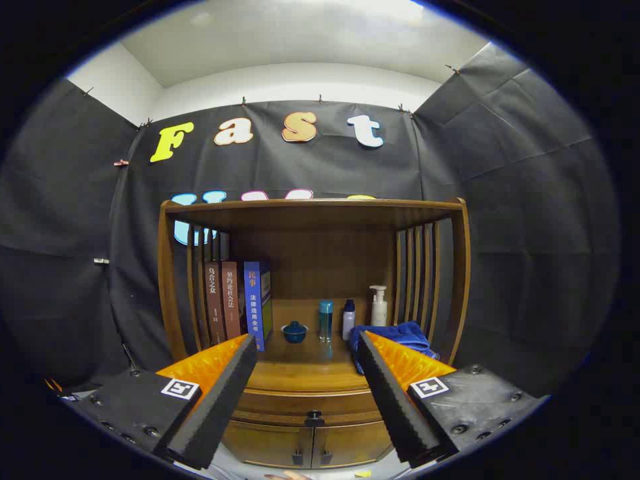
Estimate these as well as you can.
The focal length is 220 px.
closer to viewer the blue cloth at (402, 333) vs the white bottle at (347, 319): The blue cloth.
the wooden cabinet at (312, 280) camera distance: 724 millimeters.
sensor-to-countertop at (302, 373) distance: 390 millimeters.
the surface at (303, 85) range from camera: 1305 millimeters.
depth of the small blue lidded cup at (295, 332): 574 millimeters.
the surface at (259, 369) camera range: 394 millimeters.
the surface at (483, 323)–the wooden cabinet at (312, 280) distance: 794 millimeters.
